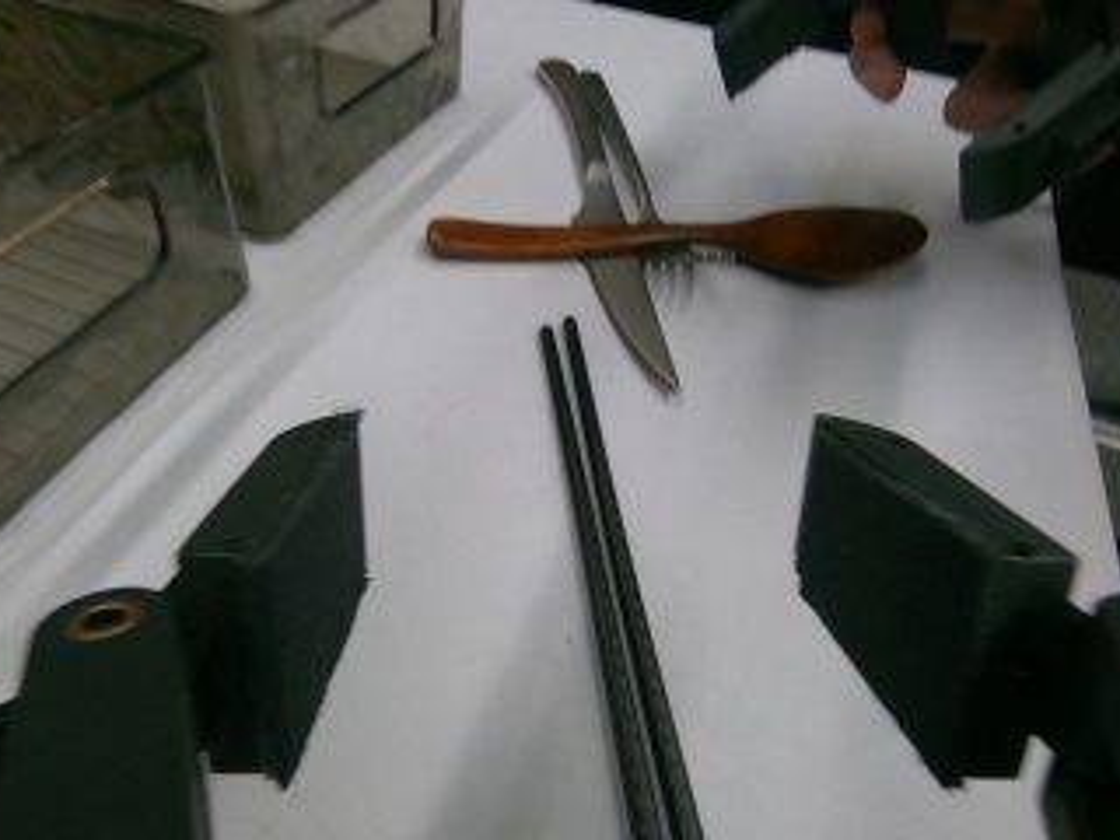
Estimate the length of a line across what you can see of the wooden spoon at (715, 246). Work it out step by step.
Actual span ≈ 17.6 cm
Opposite edges: (432, 246), (918, 246)
Span in pixels = 918 − 432 = 486 px
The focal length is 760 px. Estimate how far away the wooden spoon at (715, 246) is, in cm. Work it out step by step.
Distance = focal length × actual span / span in pixels = 760 × 17.6 / 486 = 27.5 cm
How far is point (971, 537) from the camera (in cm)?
7.1
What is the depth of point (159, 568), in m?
0.179
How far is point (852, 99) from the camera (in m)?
0.383
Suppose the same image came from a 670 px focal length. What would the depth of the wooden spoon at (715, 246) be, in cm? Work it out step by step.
Distance = focal length × actual span / span in pixels = 670 × 17.6 / 486 = 24.3 cm
